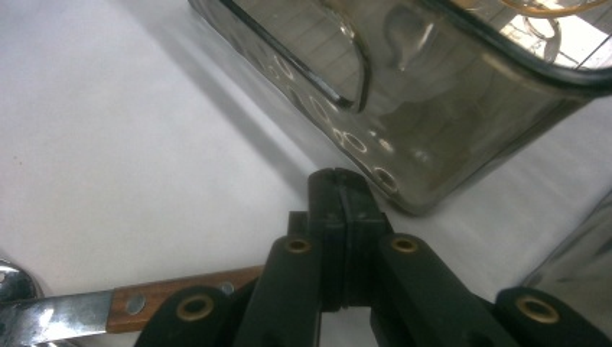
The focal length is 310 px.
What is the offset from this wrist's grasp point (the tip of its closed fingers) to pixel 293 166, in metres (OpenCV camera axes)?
(-0.013, -0.009, 0.007)

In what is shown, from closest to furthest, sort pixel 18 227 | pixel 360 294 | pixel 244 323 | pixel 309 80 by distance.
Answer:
1. pixel 244 323
2. pixel 360 294
3. pixel 309 80
4. pixel 18 227

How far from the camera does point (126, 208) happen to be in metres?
0.12

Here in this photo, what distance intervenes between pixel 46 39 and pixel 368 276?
0.600 feet

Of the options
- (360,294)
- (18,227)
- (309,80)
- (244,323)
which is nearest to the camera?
(244,323)

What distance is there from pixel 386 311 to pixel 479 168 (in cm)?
3.8

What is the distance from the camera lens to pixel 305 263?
6.2 cm

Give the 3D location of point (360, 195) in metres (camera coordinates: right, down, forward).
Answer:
(0.015, 0.006, 0.085)

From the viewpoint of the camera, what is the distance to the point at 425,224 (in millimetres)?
108

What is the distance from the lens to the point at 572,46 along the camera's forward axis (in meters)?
0.13

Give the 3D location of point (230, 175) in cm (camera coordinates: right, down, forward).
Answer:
(-2.9, 0.1, 11.9)

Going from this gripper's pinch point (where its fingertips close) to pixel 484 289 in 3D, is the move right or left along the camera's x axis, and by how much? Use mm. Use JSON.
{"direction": "right", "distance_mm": 48}

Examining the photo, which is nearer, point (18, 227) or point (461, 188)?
point (461, 188)

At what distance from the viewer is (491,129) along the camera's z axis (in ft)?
0.18

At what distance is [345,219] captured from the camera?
0.07 m

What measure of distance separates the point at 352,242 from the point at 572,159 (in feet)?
0.32

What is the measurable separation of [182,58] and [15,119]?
76mm

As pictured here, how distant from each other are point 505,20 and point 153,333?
16.6cm

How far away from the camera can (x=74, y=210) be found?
4.66 inches

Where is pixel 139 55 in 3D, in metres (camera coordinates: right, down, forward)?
(-0.077, -0.054, 0.143)

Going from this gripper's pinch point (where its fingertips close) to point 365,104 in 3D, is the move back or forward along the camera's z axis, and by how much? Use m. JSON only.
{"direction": "back", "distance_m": 0.033}

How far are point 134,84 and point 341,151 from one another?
9.6 centimetres

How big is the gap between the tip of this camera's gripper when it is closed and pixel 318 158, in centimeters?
1.5

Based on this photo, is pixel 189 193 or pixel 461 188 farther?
pixel 189 193

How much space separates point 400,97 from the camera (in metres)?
0.06

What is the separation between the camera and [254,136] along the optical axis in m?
0.12

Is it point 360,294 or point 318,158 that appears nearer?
point 360,294
